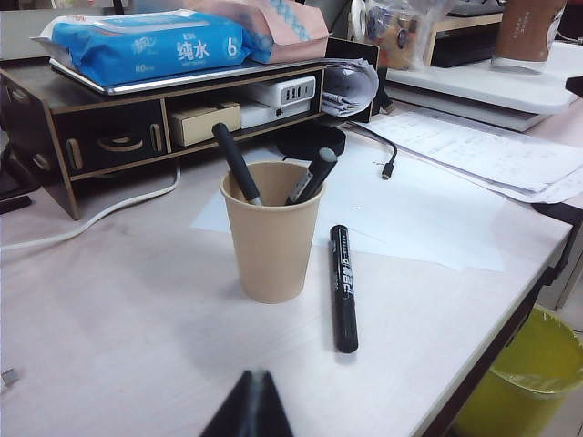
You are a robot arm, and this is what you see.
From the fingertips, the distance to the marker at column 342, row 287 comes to 228 millimeters.
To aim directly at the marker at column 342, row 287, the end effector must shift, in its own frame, down.
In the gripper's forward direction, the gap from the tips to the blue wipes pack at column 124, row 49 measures 347 millimeters.
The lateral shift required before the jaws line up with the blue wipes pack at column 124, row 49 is 156 millimeters left.
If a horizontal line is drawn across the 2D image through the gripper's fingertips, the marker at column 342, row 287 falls above it.
